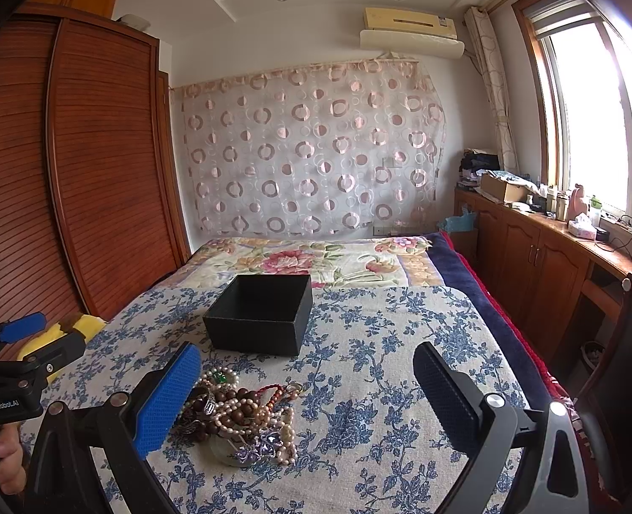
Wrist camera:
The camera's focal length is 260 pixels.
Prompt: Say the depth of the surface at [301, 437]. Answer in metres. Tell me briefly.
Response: 0.210 meters from the camera.

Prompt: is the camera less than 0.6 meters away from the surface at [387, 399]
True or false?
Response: true

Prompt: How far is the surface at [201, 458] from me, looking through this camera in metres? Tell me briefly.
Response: 0.179 meters, roughly.

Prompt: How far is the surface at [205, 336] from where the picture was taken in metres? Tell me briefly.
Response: 0.365 meters, roughly.

